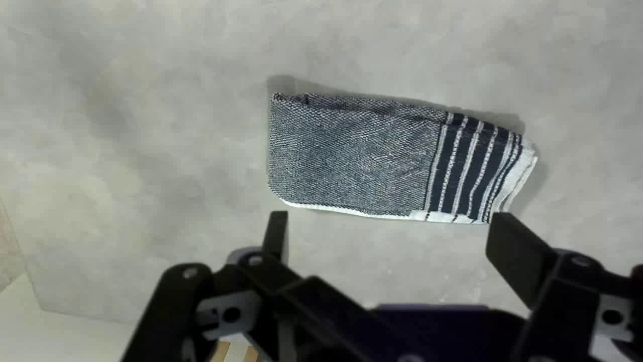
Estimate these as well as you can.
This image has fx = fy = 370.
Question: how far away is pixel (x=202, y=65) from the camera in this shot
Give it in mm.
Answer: 489 millimeters

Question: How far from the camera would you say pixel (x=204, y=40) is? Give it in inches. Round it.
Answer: 19 inches

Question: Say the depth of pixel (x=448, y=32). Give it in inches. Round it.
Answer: 17 inches

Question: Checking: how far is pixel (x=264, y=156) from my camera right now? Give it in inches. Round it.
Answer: 21 inches

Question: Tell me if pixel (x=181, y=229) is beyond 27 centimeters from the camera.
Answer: yes

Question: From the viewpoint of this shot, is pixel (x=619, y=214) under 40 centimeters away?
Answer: no

